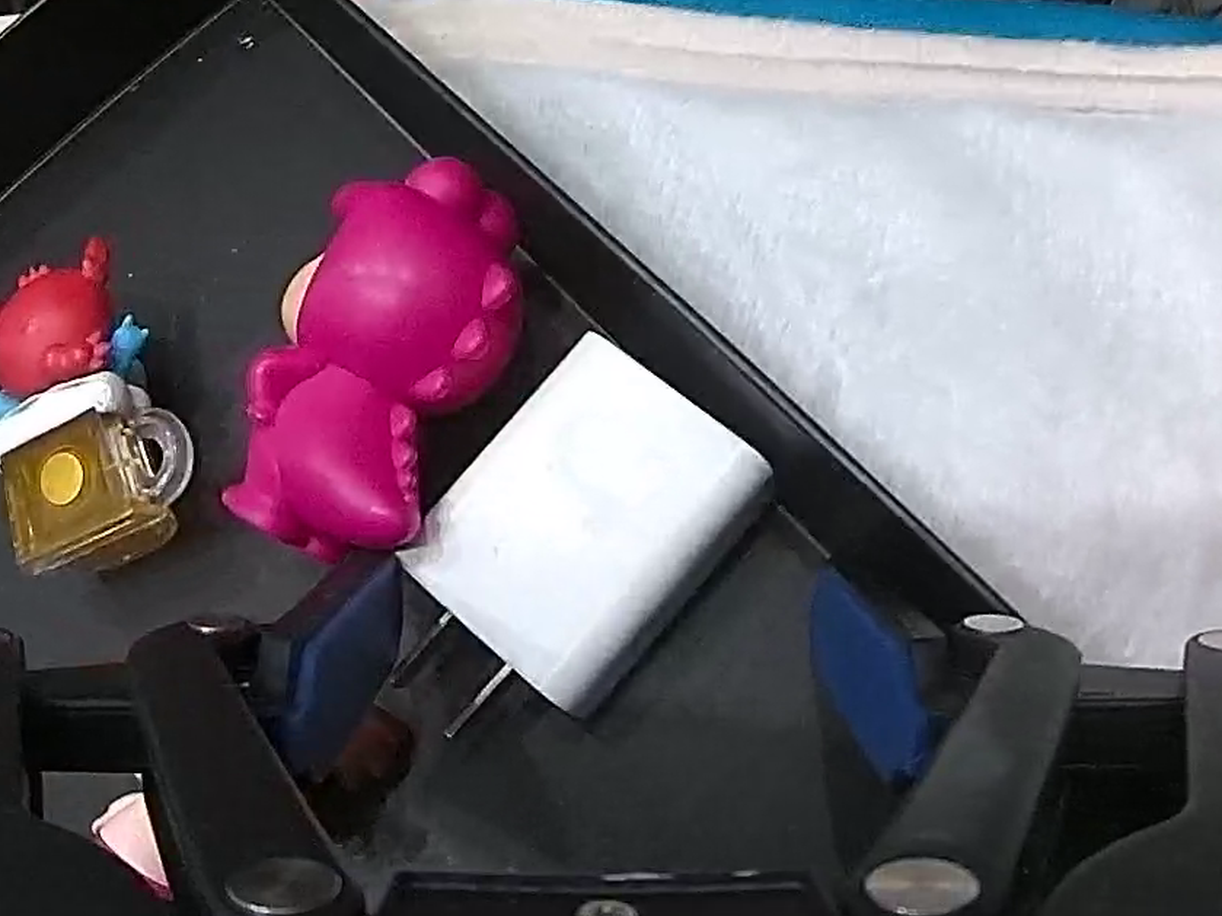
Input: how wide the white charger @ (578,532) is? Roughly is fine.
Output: 2 in
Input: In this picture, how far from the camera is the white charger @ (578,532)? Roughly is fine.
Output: 6 in
